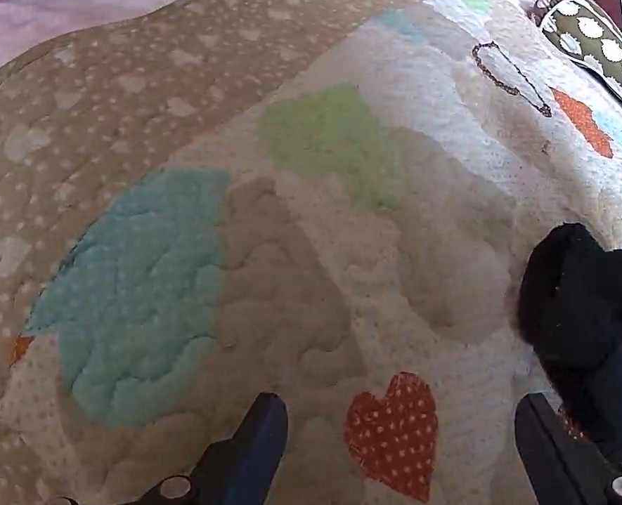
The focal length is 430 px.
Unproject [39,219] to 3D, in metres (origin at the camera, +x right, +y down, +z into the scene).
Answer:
(-0.092, -0.013, 0.125)

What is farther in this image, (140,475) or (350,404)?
(350,404)

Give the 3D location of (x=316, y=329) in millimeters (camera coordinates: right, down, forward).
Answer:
(2, 27, 152)

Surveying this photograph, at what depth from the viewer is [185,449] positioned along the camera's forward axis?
0.115 meters

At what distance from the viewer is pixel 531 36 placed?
48.0cm

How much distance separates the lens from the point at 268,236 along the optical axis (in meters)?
0.163

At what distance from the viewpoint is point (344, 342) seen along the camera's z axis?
0.508ft

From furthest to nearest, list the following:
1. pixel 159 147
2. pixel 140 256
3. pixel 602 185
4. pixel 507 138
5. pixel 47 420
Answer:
pixel 602 185 > pixel 507 138 > pixel 159 147 > pixel 140 256 > pixel 47 420

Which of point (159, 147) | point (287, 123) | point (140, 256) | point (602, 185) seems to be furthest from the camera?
point (602, 185)

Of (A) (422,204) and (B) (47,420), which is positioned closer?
(B) (47,420)

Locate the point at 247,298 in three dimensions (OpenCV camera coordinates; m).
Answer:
(-0.022, 0.015, 0.146)

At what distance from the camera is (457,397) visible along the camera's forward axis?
16.0 centimetres

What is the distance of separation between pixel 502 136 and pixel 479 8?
11.26 inches

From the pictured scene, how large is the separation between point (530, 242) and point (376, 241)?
0.110 metres

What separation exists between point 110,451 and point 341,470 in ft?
0.243

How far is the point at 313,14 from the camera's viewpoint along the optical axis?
0.878 feet

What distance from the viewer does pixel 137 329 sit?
0.124 meters

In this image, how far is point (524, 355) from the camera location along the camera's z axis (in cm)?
18.5

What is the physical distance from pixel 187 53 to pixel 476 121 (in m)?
0.197

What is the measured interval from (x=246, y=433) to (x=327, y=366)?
6.4 cm

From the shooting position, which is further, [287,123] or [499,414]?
[287,123]

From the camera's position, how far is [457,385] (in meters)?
0.163

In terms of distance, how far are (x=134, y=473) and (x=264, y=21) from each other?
24.8cm
